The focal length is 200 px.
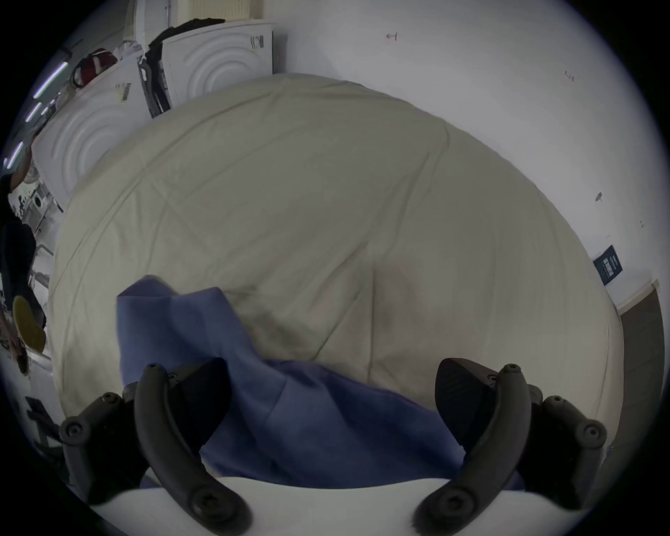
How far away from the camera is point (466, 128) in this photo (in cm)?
50.1

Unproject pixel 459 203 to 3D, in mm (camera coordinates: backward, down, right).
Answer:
(-212, -83, 158)

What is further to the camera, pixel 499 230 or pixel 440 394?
pixel 499 230

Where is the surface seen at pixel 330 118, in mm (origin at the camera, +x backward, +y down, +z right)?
(-294, -274, -9)

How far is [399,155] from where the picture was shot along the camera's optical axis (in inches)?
9.71

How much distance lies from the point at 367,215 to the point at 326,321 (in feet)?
0.34

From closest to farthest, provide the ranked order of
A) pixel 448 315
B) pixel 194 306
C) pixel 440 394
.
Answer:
pixel 440 394 < pixel 194 306 < pixel 448 315

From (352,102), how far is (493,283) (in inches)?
19.27

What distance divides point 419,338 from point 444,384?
66 mm

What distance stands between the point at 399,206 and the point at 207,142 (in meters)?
0.31

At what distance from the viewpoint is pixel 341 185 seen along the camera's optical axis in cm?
19.5

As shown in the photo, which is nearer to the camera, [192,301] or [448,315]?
[192,301]

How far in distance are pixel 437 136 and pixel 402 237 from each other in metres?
0.35

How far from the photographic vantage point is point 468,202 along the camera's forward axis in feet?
0.71

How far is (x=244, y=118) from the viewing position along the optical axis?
278 mm

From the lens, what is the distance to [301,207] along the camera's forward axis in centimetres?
17.4

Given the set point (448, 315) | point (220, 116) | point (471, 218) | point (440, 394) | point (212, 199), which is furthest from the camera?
point (220, 116)

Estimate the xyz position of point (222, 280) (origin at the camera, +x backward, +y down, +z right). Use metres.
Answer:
(-0.134, 0.009, -0.085)

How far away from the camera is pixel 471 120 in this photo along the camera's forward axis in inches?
18.26

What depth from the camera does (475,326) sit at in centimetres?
13.6

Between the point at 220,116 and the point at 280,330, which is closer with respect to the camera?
the point at 280,330

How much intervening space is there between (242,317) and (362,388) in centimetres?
8.9

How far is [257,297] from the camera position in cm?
13.1
